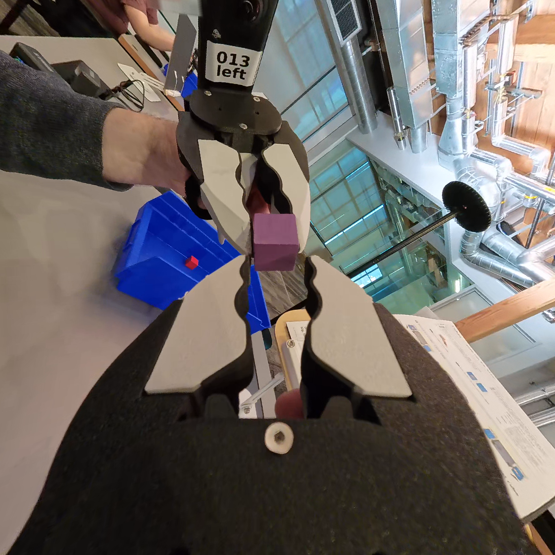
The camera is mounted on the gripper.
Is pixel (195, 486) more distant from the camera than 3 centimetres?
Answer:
Yes
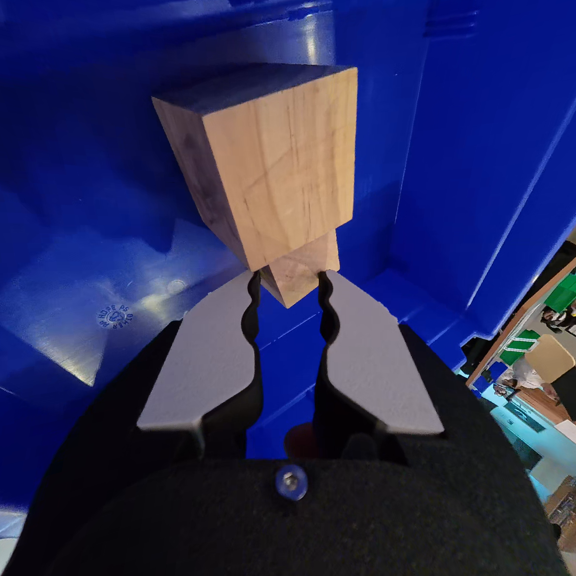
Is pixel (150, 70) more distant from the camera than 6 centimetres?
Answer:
Yes
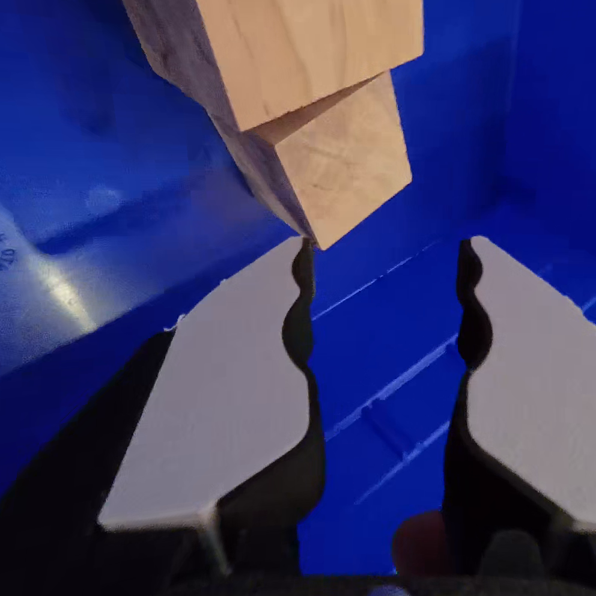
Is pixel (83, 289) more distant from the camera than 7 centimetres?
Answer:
Yes
